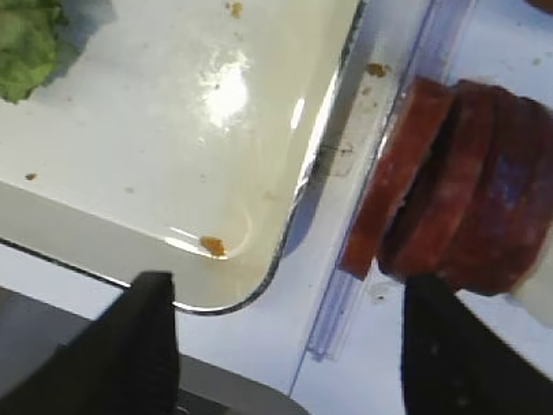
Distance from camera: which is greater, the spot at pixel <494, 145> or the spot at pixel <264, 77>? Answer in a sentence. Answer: The spot at pixel <264, 77> is the more distant one.
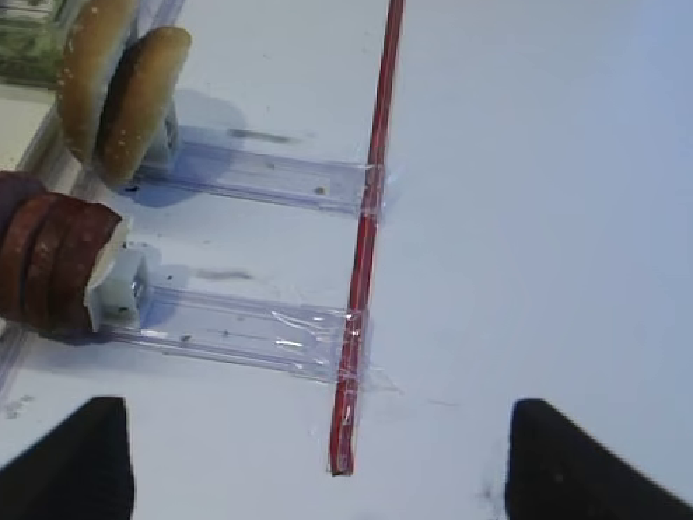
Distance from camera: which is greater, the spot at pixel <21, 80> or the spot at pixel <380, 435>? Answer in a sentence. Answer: The spot at pixel <21, 80> is the more distant one.
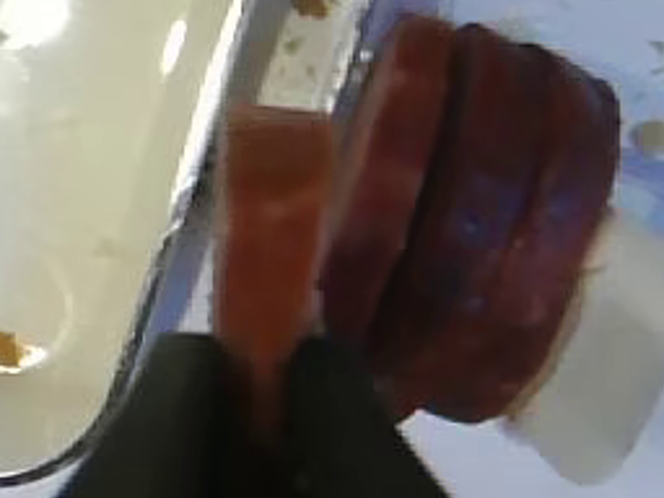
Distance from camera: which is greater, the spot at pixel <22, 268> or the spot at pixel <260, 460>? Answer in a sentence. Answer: The spot at pixel <22, 268> is the more distant one.
